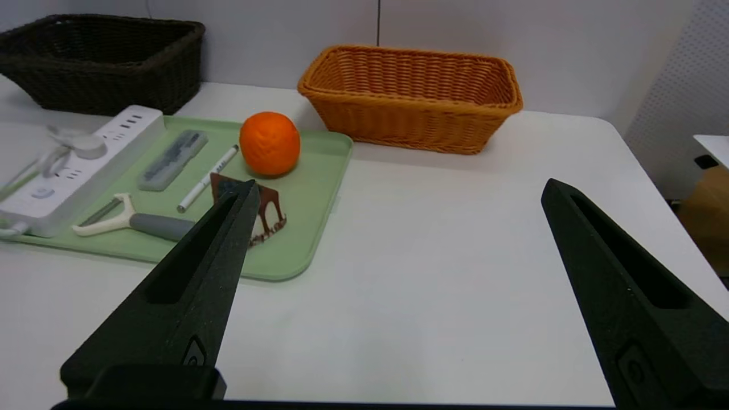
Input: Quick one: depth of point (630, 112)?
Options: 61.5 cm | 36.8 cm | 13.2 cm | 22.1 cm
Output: 61.5 cm
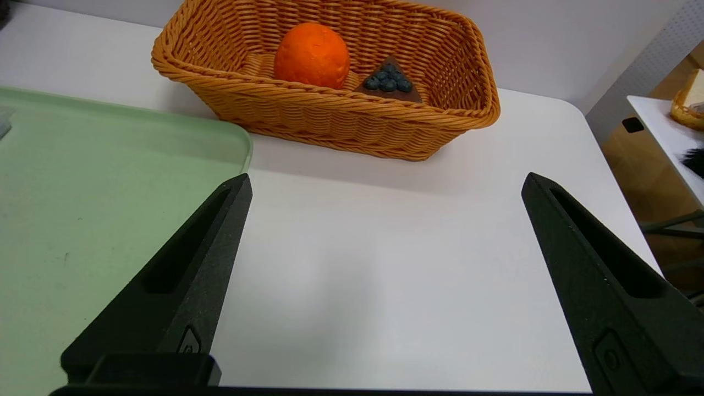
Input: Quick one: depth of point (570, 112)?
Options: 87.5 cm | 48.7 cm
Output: 48.7 cm
